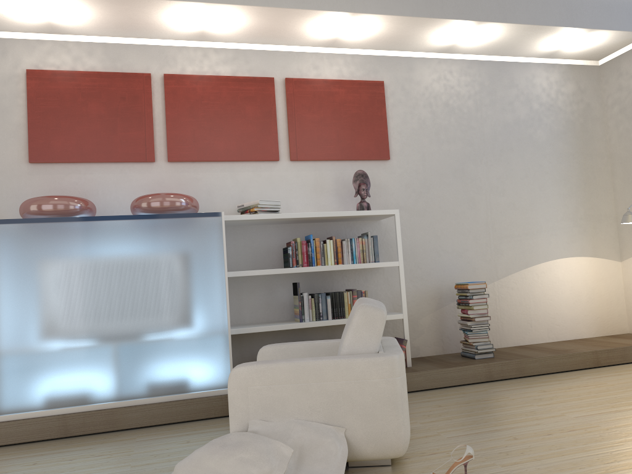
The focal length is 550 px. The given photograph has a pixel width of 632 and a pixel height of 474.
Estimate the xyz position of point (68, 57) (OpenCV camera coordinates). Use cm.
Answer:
(-213, -155, 472)

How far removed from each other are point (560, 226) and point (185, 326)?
409cm

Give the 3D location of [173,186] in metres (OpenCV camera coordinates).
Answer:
(-1.26, -0.45, 4.85)

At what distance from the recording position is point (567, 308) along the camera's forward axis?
5811mm

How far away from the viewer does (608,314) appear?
5.94m

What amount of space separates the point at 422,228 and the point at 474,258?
65 centimetres

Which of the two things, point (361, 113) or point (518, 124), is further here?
point (518, 124)

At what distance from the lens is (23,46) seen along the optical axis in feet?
15.2

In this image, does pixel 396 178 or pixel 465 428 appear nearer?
pixel 465 428

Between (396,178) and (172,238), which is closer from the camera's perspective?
(172,238)

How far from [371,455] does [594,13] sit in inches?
192

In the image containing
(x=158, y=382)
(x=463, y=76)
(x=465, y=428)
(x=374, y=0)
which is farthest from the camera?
(x=463, y=76)

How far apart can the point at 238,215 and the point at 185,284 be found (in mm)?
747

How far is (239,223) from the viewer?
4746 mm

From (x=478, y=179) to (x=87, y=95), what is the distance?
12.5 feet

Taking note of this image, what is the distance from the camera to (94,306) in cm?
396

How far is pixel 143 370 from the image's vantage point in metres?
4.01

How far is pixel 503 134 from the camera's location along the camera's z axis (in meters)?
5.80

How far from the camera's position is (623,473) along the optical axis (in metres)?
2.52

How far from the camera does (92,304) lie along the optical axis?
13.0 feet

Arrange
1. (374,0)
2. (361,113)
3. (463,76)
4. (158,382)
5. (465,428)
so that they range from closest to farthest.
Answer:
(465,428) < (158,382) < (374,0) < (361,113) < (463,76)

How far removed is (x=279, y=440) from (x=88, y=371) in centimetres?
190

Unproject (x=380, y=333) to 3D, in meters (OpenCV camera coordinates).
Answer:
(0.34, 0.51, 2.90)
